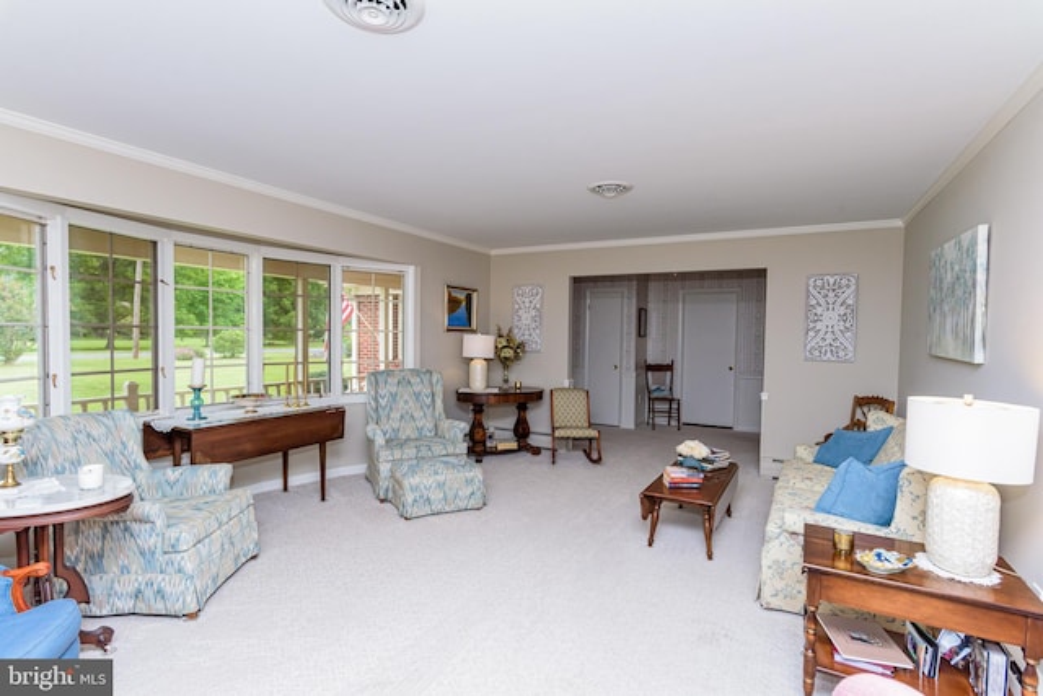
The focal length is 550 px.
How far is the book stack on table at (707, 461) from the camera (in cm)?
386.7
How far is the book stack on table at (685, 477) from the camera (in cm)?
346.1
